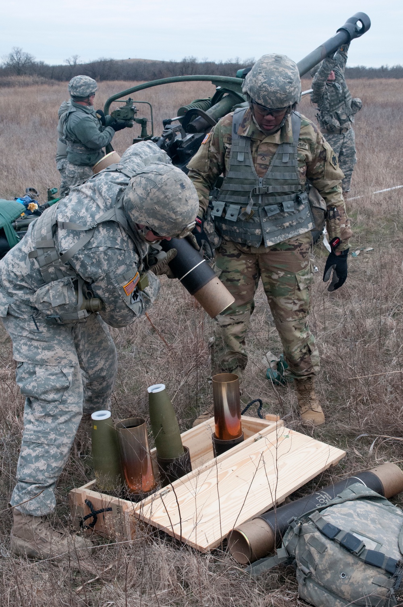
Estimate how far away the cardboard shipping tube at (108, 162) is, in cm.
301.8
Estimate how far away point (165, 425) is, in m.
2.69
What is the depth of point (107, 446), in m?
2.62
